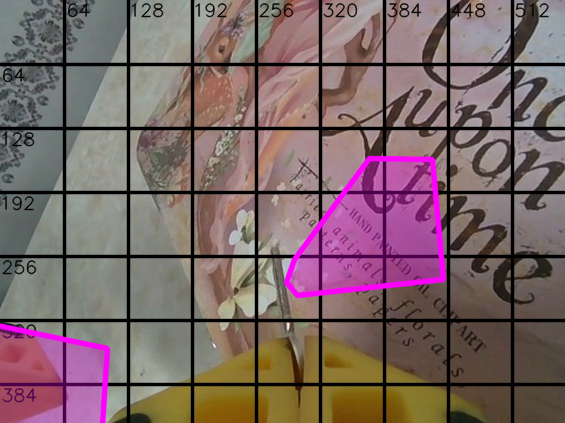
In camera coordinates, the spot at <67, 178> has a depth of 58.3 cm.
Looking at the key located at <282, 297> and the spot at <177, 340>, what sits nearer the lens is the key located at <282, 297>.
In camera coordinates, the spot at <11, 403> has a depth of 21.6 cm.
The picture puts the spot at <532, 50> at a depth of 9.1 cm.
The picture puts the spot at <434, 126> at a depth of 10.4 cm.
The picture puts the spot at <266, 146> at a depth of 14.9 cm.
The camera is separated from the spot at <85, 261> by 45.3 cm.
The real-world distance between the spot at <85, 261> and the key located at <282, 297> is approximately 38.1 cm.
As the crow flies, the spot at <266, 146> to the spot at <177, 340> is 19.4 cm.
